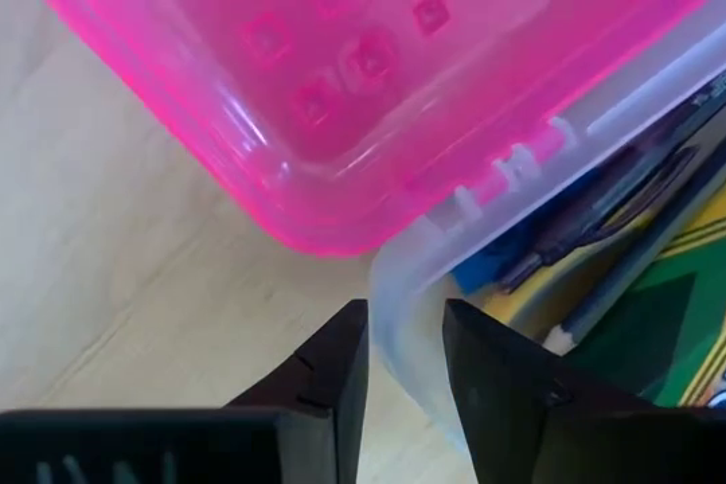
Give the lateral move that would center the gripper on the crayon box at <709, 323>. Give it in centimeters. Right by 6.7 cm
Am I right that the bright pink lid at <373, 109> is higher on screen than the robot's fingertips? Yes
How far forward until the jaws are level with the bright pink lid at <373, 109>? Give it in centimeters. Approximately 1.4 cm
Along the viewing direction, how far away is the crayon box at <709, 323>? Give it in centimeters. Approximately 9.6 cm
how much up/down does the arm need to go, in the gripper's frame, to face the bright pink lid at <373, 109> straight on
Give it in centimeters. Up by 5.1 cm
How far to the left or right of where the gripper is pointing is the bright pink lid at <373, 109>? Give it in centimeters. Left by 0.8 cm
